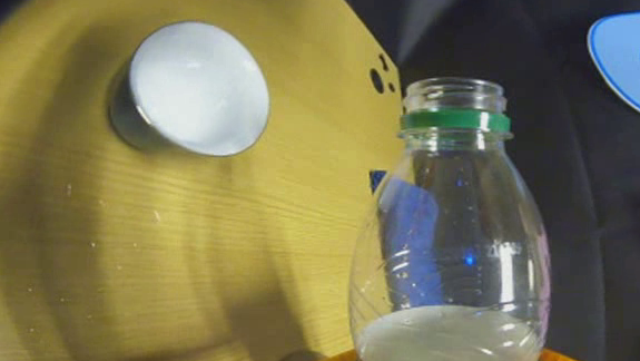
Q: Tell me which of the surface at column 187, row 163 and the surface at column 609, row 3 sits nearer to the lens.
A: The surface at column 187, row 163.
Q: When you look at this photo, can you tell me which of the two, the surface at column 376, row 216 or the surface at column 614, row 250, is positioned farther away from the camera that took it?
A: The surface at column 614, row 250.
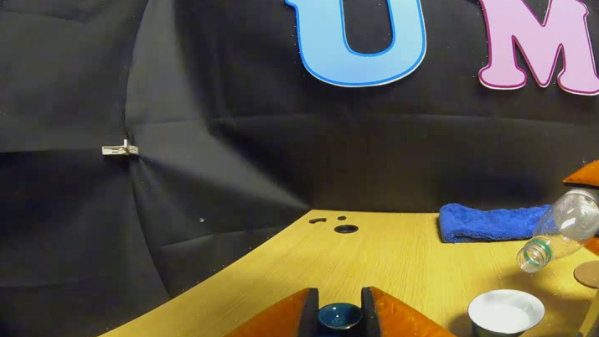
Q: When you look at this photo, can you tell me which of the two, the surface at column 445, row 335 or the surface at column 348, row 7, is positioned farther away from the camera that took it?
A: The surface at column 348, row 7.
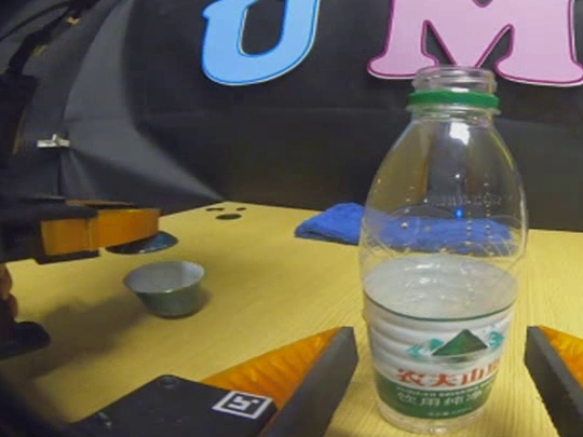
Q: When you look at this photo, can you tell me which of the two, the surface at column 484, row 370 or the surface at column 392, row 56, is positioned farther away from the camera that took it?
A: The surface at column 392, row 56.
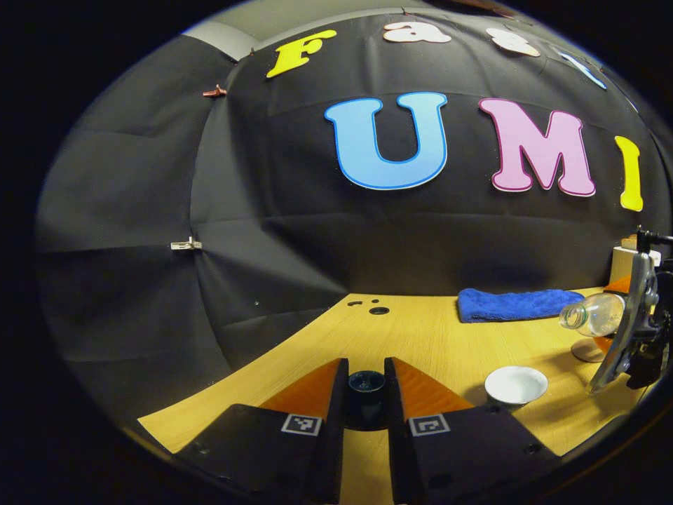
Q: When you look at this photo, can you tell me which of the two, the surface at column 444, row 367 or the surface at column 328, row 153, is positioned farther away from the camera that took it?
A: The surface at column 328, row 153.
